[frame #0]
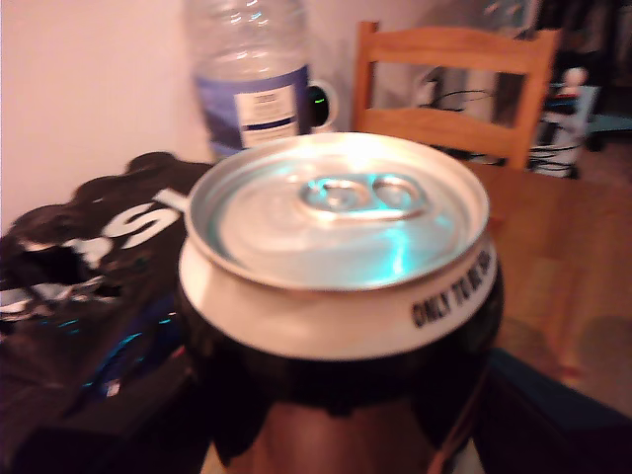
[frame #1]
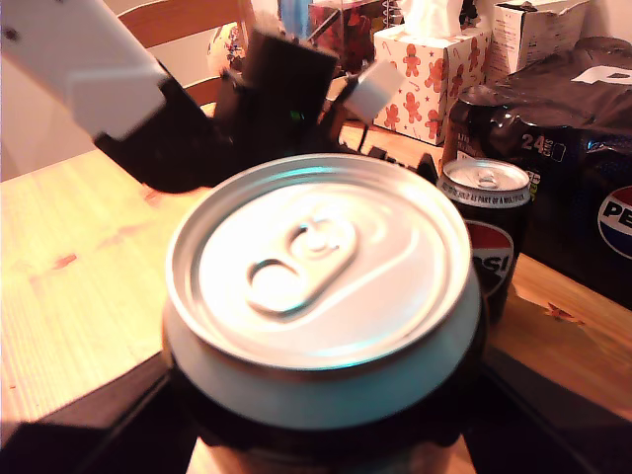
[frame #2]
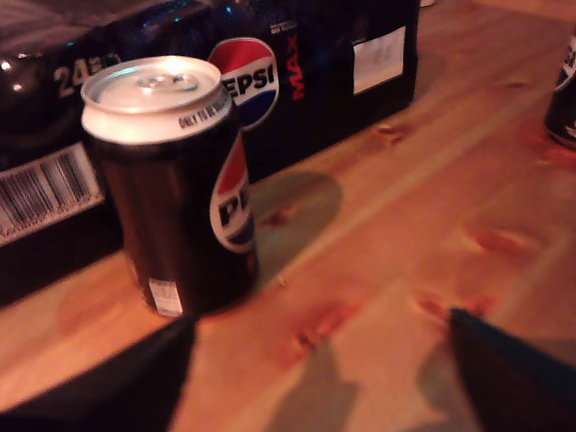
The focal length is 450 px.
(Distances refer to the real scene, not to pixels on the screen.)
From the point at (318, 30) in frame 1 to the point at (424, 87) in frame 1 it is 30cm.
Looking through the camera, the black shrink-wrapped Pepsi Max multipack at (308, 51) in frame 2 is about 31cm away.
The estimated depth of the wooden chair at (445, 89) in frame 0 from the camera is 149cm.
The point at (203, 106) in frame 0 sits 59cm from the camera.
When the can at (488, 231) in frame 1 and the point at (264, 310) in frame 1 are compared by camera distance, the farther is the can at (488, 231) in frame 1.
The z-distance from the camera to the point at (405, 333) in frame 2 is 22cm.
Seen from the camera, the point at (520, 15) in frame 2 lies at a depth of 62cm.
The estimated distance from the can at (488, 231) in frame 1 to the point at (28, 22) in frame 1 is 28cm.
